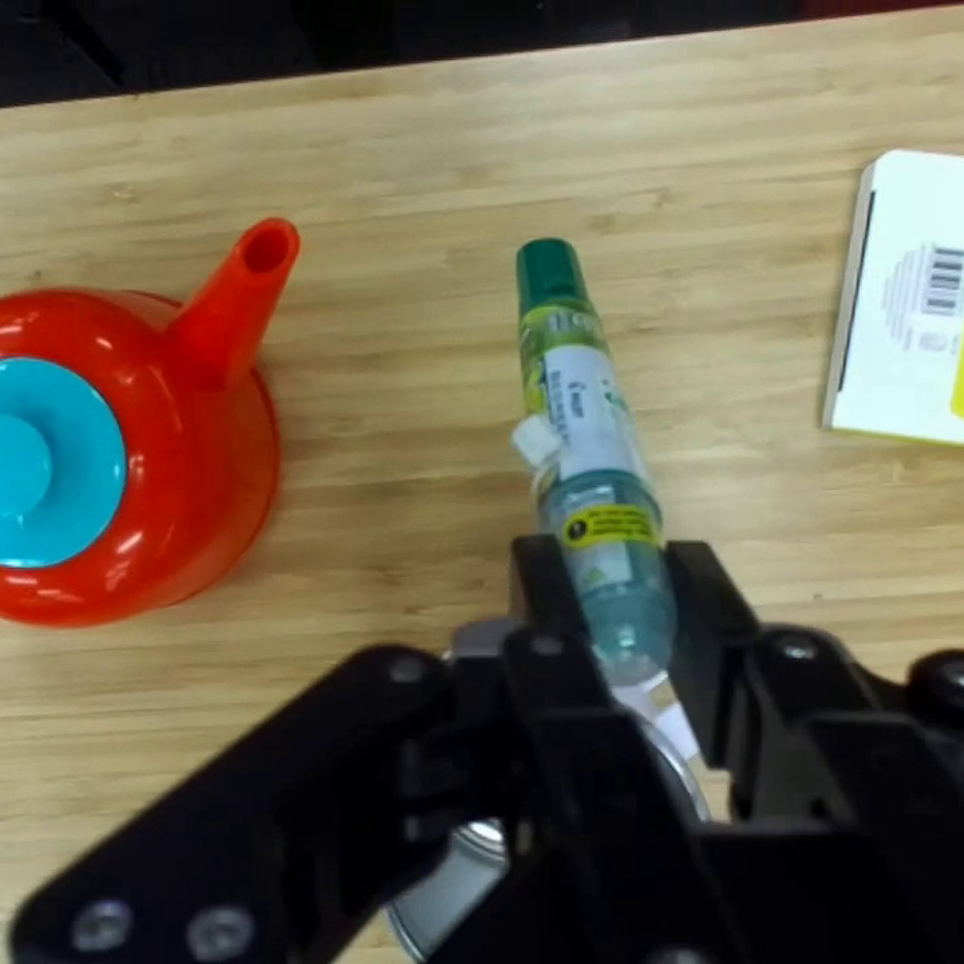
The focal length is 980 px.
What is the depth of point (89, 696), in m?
0.359
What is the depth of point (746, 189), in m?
0.334
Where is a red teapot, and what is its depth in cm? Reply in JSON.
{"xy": [176, 467], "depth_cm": 27.6}
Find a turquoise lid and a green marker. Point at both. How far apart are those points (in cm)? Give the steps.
Turquoise lid: pixel (50, 463), depth ≈ 25.6 cm
Green marker: pixel (584, 409), depth ≈ 18.5 cm
Gap in the image plane ≈ 12.9 cm
Depth gap = 25.6 - 18.5 = 7.1 cm
Straight-line distance = √(gap in the image plane² + depth gap²) = √(12.9² + 7.1²) = 14.7 cm
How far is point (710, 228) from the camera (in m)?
0.335
